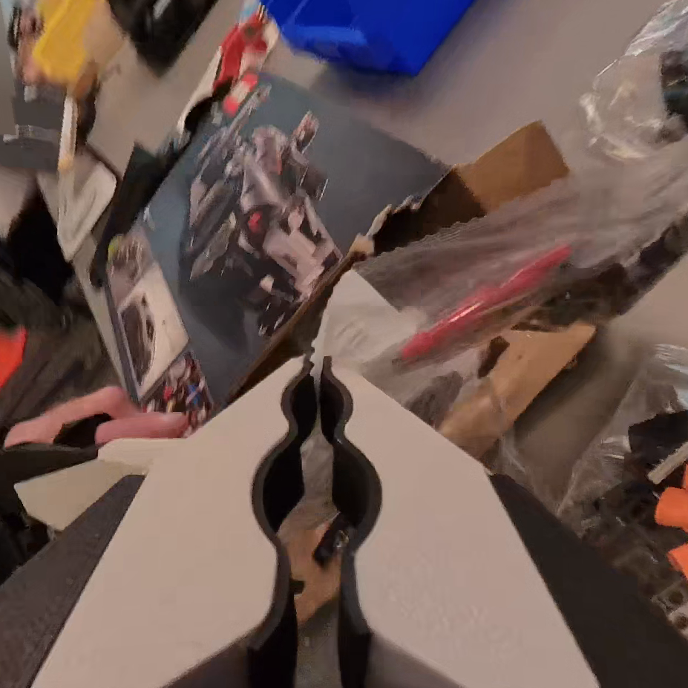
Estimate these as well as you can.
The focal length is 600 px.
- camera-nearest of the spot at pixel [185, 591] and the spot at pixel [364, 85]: spot at pixel [185, 591]
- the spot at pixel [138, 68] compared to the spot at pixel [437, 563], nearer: spot at pixel [437, 563]
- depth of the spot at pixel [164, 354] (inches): 17.9
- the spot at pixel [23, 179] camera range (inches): 84.0
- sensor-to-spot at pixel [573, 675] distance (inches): 2.5
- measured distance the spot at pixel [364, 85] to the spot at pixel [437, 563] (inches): 23.0
